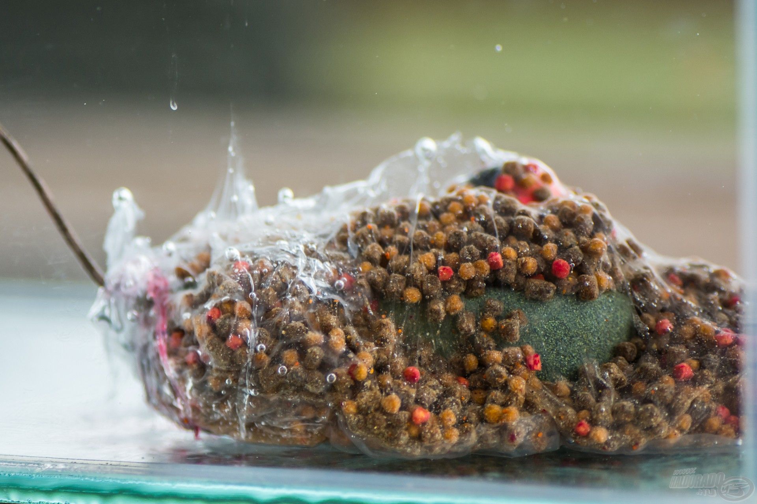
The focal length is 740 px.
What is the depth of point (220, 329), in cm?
8.5
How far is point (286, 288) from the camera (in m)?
0.087
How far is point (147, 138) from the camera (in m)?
0.113
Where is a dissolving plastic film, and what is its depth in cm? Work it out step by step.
Location: (424, 317)
Opposite edges: (101, 294), (742, 339)
Span in pixels = √((742 - 101)² + (339 - 294)²) = 643 px
True span ≈ 7.6 cm
Distance from the camera = focal length · true span / span in pixels = 740 · 7.6 / 643 = 8.7 cm
